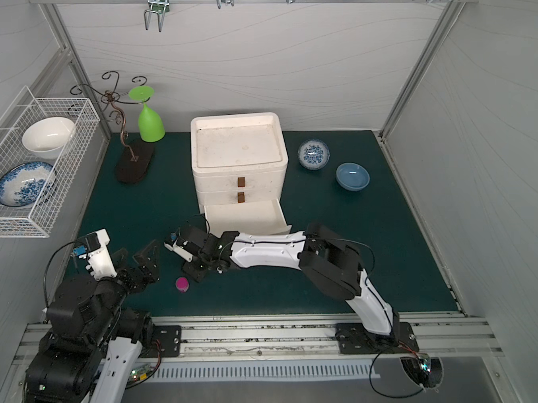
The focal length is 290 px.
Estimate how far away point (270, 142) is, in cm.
88.1
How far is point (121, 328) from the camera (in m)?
0.643
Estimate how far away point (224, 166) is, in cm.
81.3
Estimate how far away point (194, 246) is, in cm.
68.7
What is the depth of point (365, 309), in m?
0.573
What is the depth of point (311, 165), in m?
1.129
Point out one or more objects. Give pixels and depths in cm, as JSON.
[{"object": "pink paint can", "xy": [182, 284], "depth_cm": 81.9}, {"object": "aluminium base rail", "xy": [268, 338], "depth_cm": 76.3}, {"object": "dark metal glass rack", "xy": [129, 168], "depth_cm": 110.1}, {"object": "green upturned wine glass", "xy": [150, 128], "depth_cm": 94.5}, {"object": "small blue patterned bowl", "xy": [314, 154], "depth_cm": 114.0}, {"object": "plain blue bowl", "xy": [354, 176], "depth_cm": 107.6}]
